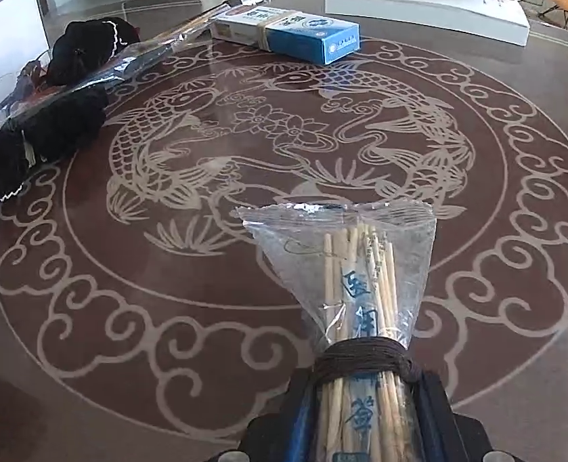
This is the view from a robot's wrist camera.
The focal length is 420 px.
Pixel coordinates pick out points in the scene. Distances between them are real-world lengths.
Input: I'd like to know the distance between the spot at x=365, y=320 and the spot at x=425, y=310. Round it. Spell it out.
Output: four centimetres
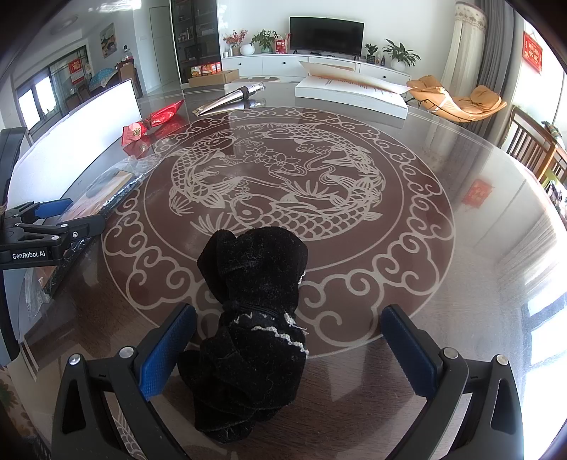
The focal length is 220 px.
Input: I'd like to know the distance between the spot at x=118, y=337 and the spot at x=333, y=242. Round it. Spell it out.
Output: sixteen centimetres
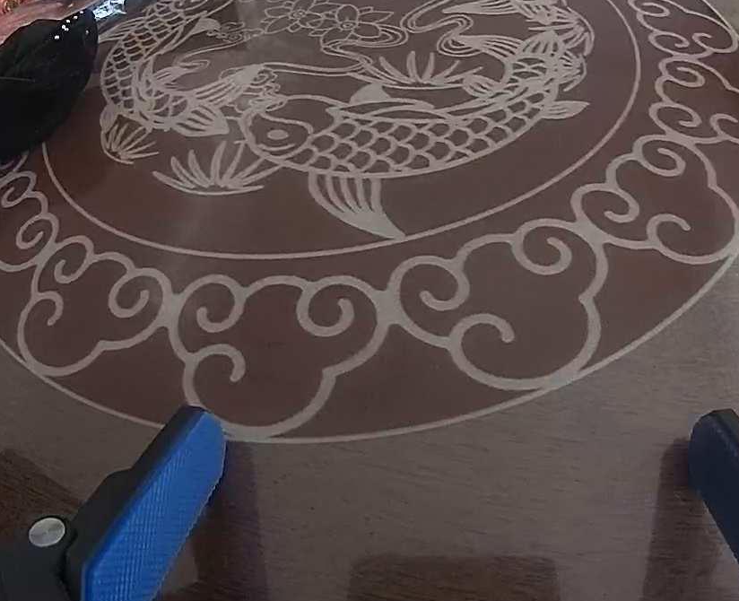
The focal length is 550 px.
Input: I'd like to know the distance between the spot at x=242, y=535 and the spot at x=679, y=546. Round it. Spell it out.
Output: nine centimetres
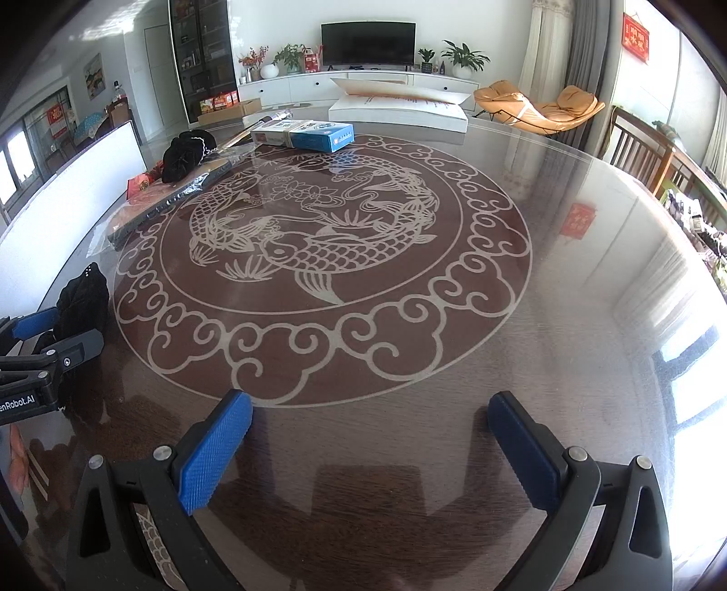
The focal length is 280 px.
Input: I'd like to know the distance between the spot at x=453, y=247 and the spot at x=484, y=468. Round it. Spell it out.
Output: thirteen centimetres
